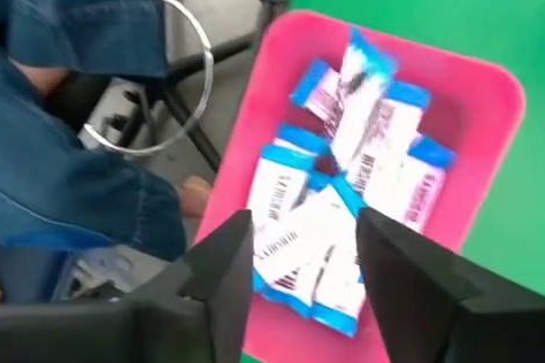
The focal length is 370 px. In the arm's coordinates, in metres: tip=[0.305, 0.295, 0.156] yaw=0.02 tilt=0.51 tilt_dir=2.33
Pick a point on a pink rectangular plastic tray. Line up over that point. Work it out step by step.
Pink rectangular plastic tray: pixel (488, 151)
Spot straight below the gripper: (359, 198)
Gap right in the picture ≈ 0.065 m
Gap up in the picture ≈ 0.027 m
Picture right, in the arm's axes = (cos(yaw), sin(yaw)) = (cos(0.02), sin(0.02)) = (1.000, 0.020)
Picture up, in the arm's axes = (-sin(yaw), cos(yaw)) = (-0.020, 1.000)
Move = gap right × picture right + gap up × picture up = 0.065 × (1.000, 0.020) + 0.027 × (-0.020, 1.000) = (0.064, 0.028) m
Goal = tip + move = (0.305, 0.295) + (0.064, 0.028) = (0.369, 0.323) m
Distance to move = √(0.064² + 0.028²) = 0.070 m
Lined up to begin with (within 0.02 m)? 0.070 ≥ 0.02, so no
